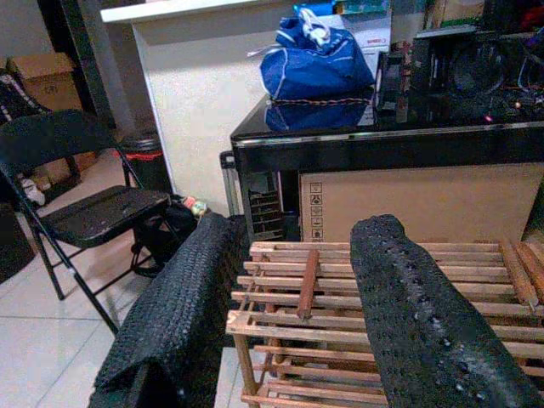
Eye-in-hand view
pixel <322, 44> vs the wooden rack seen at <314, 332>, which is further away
Pixel <322, 44> is more distant.

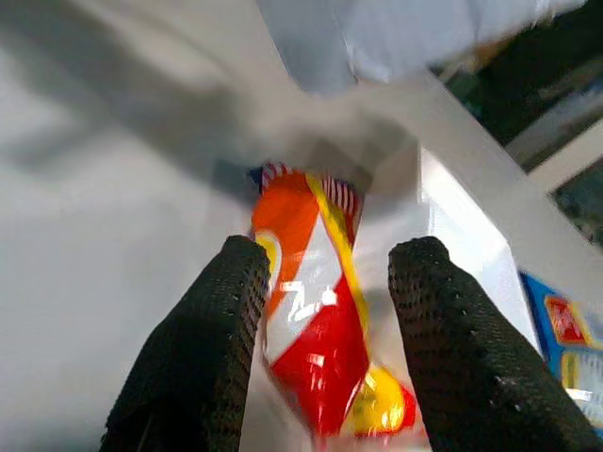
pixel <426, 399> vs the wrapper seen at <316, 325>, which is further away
The wrapper seen at <316, 325> is more distant.

